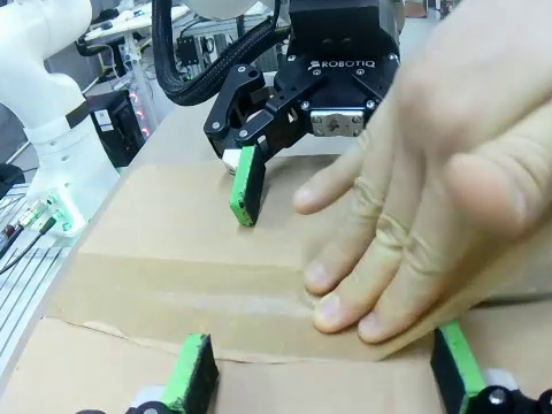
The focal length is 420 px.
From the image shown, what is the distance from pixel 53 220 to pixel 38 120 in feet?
0.57

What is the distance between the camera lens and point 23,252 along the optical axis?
2.104ft

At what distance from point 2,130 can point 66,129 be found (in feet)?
11.14

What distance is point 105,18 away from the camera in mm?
3452

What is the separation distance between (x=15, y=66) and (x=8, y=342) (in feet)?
1.26

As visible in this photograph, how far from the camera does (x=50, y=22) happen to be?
1.660ft

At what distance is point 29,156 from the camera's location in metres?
2.81

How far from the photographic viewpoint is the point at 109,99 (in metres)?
1.89

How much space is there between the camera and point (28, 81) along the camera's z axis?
1.625 ft

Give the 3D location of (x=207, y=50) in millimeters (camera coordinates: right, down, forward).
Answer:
(-360, -808, 2026)

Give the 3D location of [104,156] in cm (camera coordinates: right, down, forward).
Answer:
(-29.3, -8.6, 66.5)

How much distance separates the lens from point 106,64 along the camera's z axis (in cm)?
388.0

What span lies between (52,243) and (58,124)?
0.21m

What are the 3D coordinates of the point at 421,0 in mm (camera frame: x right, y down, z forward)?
(1799, -2638, 4598)

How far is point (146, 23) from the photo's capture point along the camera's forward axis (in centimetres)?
181.6

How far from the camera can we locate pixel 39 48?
19.67 inches
